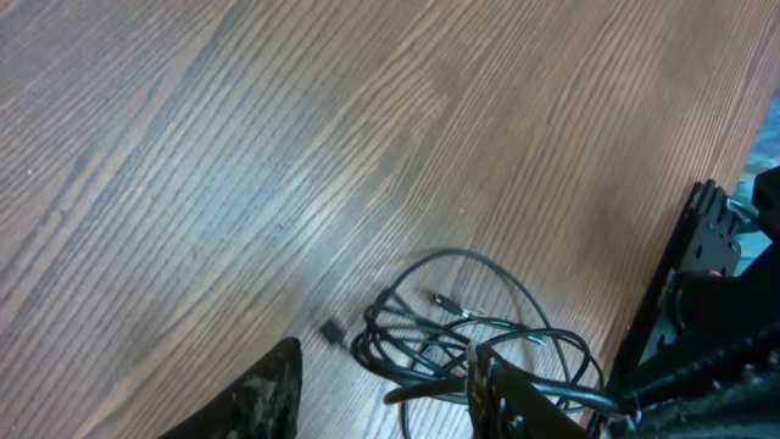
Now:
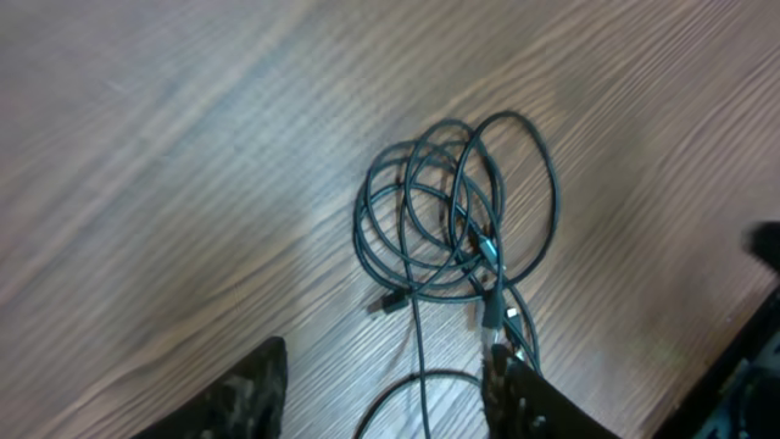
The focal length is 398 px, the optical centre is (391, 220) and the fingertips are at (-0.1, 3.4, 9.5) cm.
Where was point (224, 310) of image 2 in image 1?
[177, 343]
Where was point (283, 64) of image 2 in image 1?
[178, 116]
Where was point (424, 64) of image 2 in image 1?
[306, 85]
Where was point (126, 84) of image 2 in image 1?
[35, 166]
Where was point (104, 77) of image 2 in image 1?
[17, 166]
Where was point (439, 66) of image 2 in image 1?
[319, 85]
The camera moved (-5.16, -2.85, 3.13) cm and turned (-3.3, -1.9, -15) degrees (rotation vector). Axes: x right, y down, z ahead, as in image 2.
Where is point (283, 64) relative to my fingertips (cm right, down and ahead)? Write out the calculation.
Match in image 1: (178, 116)
Lens distortion: small
Without the rotation = (178, 116) rotated by (3.3, 1.9, 15) degrees = (227, 43)
Disparity in x = 227 - 283 = -56 px
Pixels from centre = 227 - 391 = -164 px
Depth = (focal length × move right - pixels from centre × move ahead) / disparity = (398 × (-5.16) - (-164) × 3.13) / (-56) = (-2053.68 - (-513.32)) / (-56) = -1540.36 / (-56) = 27.5 cm
Right of the camera = (x - centre x) × depth / focal length = (283 - 391) × 27.5 / 398 = -7.5 cm
Down from the camera = (y - centre y) × depth / focal length = (64 - 220) × 27.5 / 398 = -10.8 cm
From the fingertips = (right, down, depth) - fingertips = (-7.5, -10.8, 27.5) - (-0.1, 3.4, 9.5) = (-7.4, -14.2, 18.0) cm
Between the fingers? no
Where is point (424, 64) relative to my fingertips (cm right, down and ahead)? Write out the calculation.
Match in image 1: (306, 85)
Lens distortion: small
Without the rotation = (306, 85) rotated by (3.3, 1.9, 15) degrees = (359, 44)
Disparity in x = 359 - 424 = -65 px
Pixels from centre = 359 - 391 = -32 px
Depth = (focal length × move right - pixels from centre × move ahead) / disparity = (398 × (-5.16) - (-32) × 3.13) / (-65) = (-2053.68 - (-100.16)) / (-65) = -1953.52 / (-65) = 30.1 cm
Right of the camera = (x - centre x) × depth / focal length = (424 - 391) × 30.1 / 398 = 2.5 cm
Down from the camera = (y - centre y) × depth / focal length = (64 - 220) × 30.1 / 398 = -11.8 cm
From the fingertips = (right, down, depth) - fingertips = (2.5, -11.8, 30.1) - (-0.1, 3.4, 9.5) = (2.6, -15.2, 20.6) cm
Between the fingers? no
